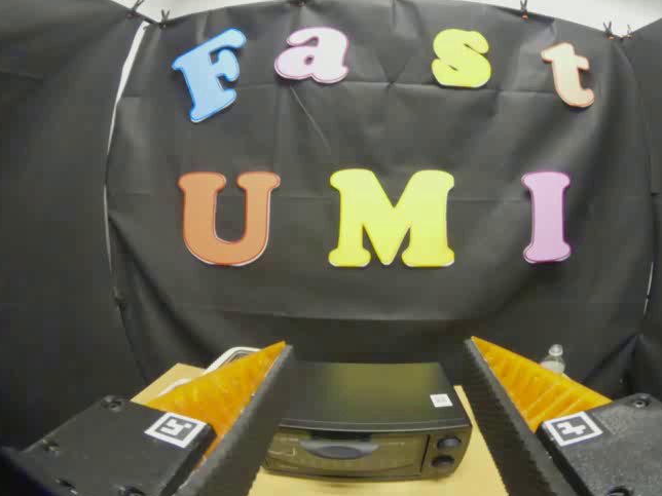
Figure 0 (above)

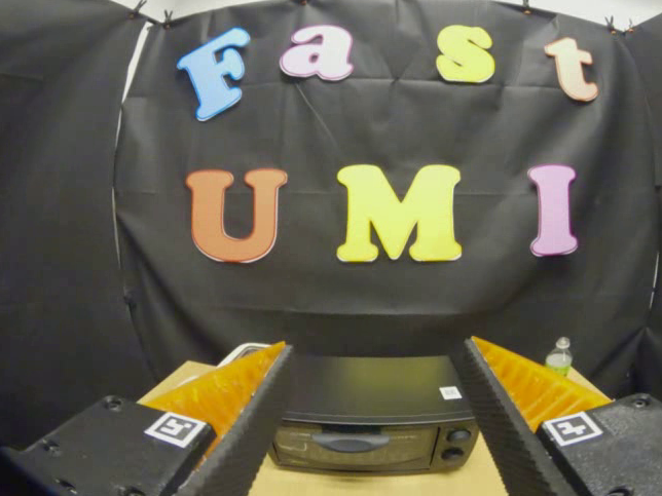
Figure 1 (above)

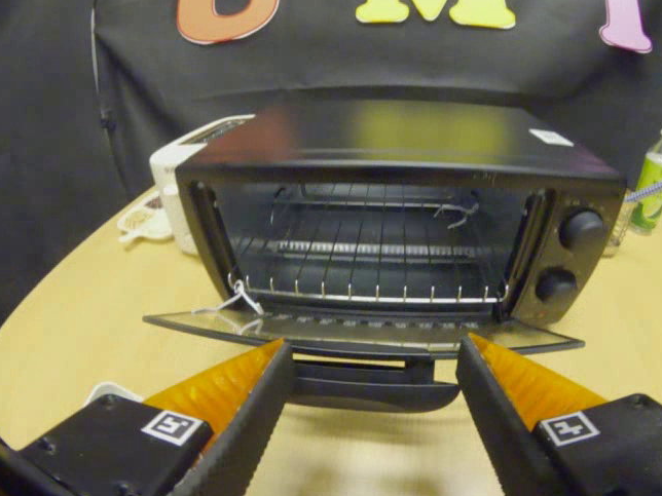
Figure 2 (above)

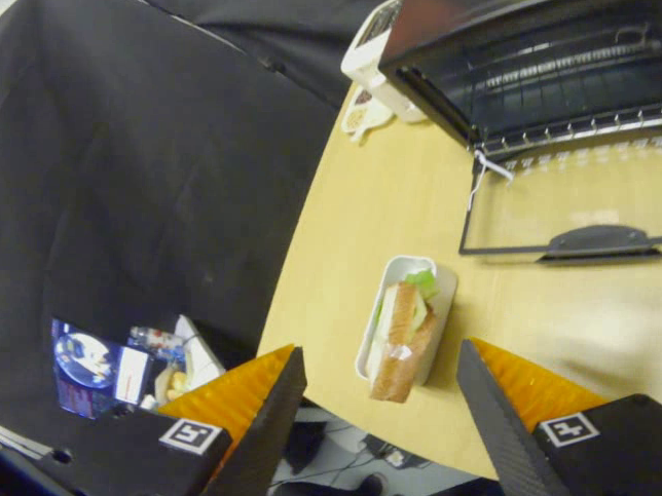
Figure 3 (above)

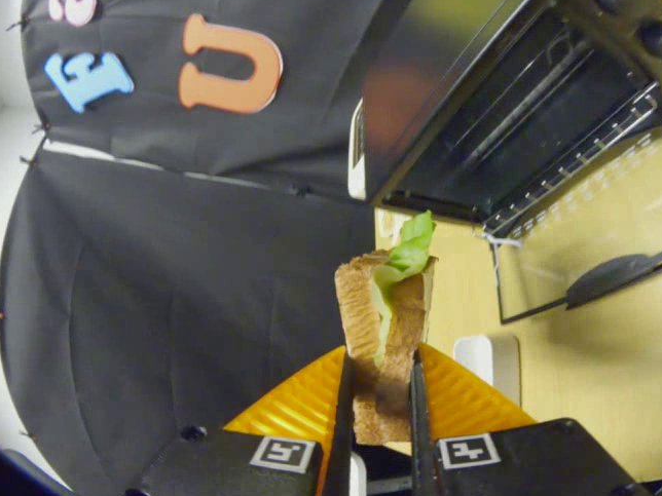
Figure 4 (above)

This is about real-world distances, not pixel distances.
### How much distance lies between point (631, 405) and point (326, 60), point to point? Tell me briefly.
Roughly 81.5 cm in a straight line.

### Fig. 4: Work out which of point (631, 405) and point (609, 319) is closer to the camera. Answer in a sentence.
Point (631, 405) sits closer.

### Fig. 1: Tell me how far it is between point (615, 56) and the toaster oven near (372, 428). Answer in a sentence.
It comes to 143.1 cm.

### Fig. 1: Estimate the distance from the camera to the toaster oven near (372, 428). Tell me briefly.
39.0 cm.

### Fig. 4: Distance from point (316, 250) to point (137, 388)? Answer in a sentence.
I get 79.6 cm.

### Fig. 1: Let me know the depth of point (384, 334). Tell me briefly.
Approximately 85.0 cm.

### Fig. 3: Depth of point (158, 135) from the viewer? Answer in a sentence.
That's 81.0 cm.

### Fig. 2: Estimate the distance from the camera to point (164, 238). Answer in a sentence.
Its depth is about 47.0 cm.

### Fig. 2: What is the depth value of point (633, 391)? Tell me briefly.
Maybe 16.0 cm.

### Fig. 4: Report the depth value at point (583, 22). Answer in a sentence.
I'd estimate 10.9 cm.

